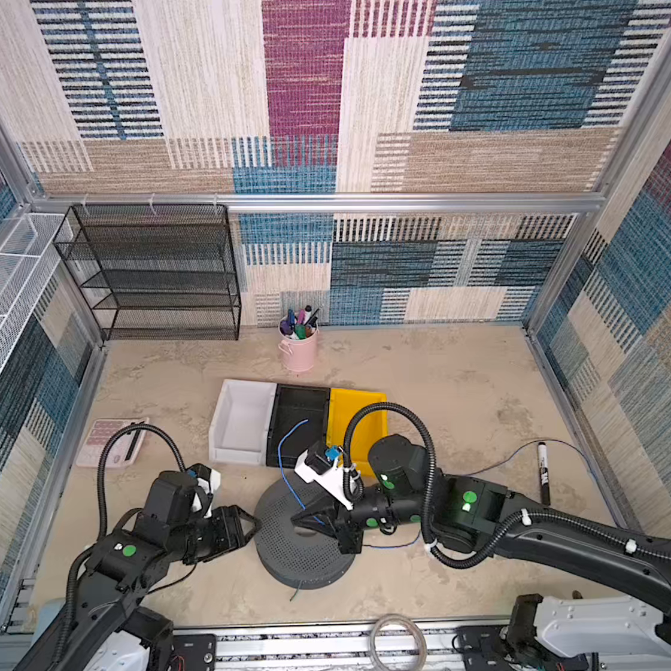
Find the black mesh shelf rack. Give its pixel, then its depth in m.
(149, 272), 1.128 m
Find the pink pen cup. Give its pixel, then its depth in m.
(301, 355), 1.104 m
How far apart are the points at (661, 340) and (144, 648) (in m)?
1.010
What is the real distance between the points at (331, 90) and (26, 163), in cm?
61.8
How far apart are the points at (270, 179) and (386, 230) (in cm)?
29.5
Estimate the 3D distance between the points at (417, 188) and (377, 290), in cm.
28.9
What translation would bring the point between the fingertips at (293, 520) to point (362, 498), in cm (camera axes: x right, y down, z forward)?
9.3, -4.9, -6.2
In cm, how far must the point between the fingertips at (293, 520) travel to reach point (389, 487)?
18.1
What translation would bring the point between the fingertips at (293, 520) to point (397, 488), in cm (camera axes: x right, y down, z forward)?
12.8, -7.7, -11.8
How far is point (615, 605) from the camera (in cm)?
54.8
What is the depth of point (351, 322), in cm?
128.3
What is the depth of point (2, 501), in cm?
84.7
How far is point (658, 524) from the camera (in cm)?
85.1
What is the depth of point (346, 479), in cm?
59.1
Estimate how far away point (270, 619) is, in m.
0.784
